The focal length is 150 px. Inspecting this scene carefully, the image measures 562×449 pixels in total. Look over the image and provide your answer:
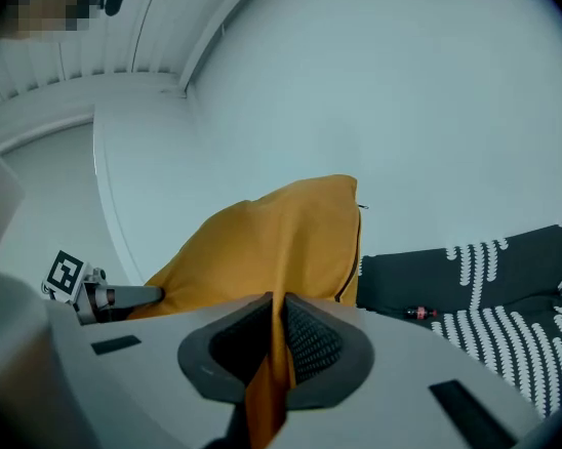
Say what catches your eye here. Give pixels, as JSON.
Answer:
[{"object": "pillow", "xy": [267, 245]}, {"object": "small dark bottle", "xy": [420, 313]}]

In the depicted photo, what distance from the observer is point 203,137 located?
137.7 centimetres

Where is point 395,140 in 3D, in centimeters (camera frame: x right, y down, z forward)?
(49.0, -35.0, 52.0)

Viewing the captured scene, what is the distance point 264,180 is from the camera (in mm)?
1065

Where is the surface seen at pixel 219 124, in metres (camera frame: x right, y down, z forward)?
(-0.546, -0.888, 1.171)

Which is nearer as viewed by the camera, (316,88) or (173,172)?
(316,88)

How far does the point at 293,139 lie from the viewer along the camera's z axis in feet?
2.695

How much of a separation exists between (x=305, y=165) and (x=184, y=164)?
1151 mm

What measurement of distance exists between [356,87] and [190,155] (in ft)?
4.792

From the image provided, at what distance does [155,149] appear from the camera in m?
1.071

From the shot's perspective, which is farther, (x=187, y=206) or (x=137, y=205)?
(x=187, y=206)

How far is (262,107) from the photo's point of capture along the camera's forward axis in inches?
34.15

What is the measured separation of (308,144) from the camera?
77.9cm

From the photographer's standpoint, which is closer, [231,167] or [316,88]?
[316,88]

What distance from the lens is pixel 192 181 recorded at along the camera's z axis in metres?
1.297

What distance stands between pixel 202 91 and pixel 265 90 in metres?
0.967

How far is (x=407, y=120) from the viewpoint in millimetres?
452

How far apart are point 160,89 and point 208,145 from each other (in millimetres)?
904
